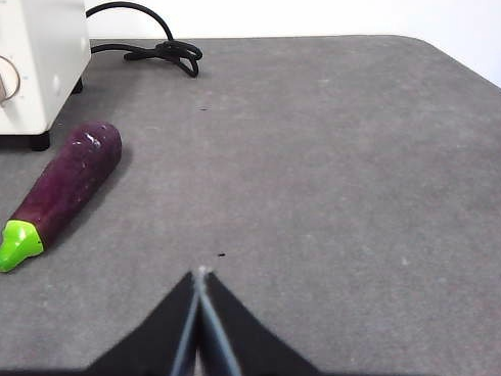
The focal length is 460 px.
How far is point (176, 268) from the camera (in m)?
0.306
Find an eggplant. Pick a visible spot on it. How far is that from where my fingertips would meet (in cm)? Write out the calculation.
Where the fingertips would meet: pixel (203, 281), depth ~ 13.4 cm
Eggplant: pixel (89, 155), depth ~ 35.8 cm
Ahead = object depth - fingertip depth = 35.8 - 13.4 = 22.4 cm
Right of the fingertips ~ -8.8 cm
Down from the fingertips ~ -5.5 cm
Straight-line distance = sqrt(ahead**2 + right**2 + down**2) = sqrt(22.4**2 + (-8.8)**2 + (-5.5)**2) = 24.7 cm
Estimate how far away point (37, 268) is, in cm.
30.4
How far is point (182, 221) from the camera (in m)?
0.348
